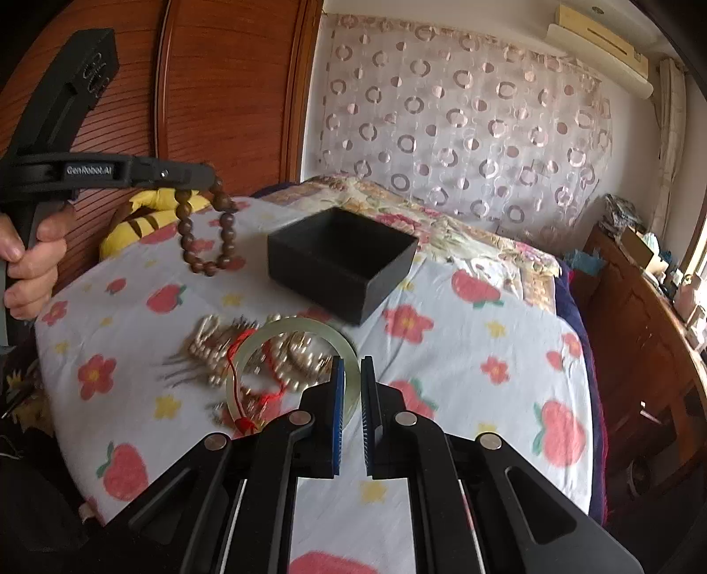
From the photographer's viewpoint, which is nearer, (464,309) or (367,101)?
(464,309)

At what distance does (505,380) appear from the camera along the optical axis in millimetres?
237

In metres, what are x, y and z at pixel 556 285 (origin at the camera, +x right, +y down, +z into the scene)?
(0.893, -0.054, 0.948)

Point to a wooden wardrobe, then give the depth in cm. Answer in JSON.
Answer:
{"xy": [199, 88], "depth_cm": 62.8}

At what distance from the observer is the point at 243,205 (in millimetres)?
478

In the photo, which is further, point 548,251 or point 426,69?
point 548,251

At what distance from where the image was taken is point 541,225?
163.6 cm

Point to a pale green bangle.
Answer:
(283,335)

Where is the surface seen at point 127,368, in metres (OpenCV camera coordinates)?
(-0.211, 0.067, 0.184)

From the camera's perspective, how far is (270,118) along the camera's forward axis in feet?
3.383

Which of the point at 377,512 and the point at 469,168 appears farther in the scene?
the point at 469,168

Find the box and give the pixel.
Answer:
(342, 261)

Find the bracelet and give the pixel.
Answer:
(207, 233)

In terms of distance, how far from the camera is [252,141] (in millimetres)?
1013

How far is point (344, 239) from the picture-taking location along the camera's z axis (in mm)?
369

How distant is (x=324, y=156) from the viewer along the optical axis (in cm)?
213.2

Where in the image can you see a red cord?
[241,375]

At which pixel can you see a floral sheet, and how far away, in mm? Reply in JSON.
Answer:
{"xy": [464, 353], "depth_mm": 261}

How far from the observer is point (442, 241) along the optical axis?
1088 mm

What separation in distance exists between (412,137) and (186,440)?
2.152 meters

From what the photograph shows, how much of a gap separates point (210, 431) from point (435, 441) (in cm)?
17.3

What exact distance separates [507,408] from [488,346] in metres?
0.079

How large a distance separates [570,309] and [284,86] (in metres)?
1.611
